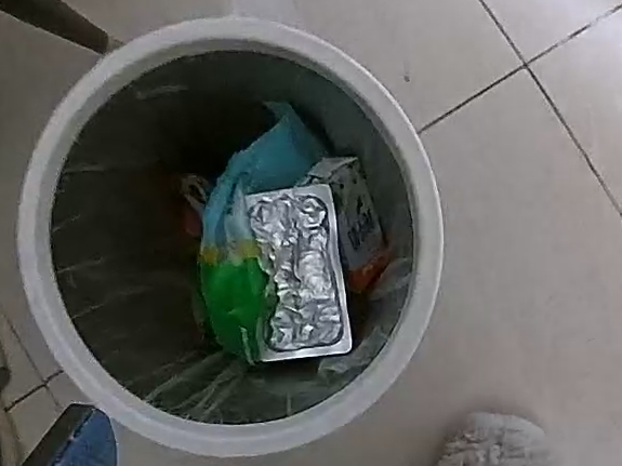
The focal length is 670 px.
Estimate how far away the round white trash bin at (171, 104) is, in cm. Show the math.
True span ≈ 24.6 cm
Opposite edges: (163, 28), (297, 445)
Span in the image = √((297 − 163)² + (445 − 28)²) = 438 px
Depth = focal length × true span / span in the image = 670 × 24.6 / 438 = 37.6 cm
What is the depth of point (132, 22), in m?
0.62
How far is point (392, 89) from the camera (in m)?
0.62
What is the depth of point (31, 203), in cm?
35.6
